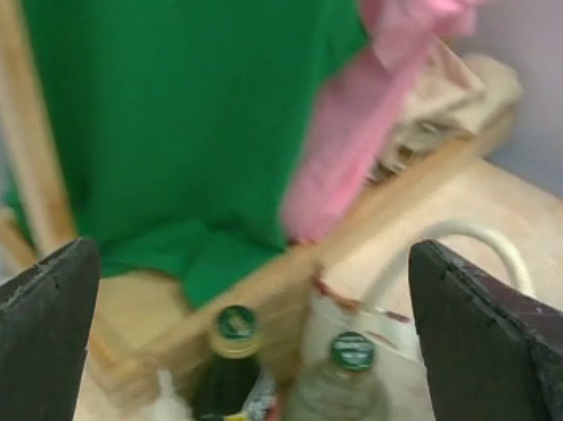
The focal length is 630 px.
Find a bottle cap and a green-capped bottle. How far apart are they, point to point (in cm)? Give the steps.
Bottle cap: at (354, 351), depth: about 35.4 cm
Green-capped bottle: at (236, 405), depth: about 36.9 cm
Difference in the image plane: about 7.7 cm
Depth difference = 36.9 - 35.4 = 1.5 cm
Straight-line distance = sqrt(difference in the image plane^2 + depth difference^2) = sqrt(7.7^2 + 1.5^2) = 7.8 cm
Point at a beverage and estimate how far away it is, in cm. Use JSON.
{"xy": [335, 418], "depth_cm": 37.0}
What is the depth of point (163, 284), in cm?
59.4
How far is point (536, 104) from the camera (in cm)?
73.6
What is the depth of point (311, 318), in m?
0.43
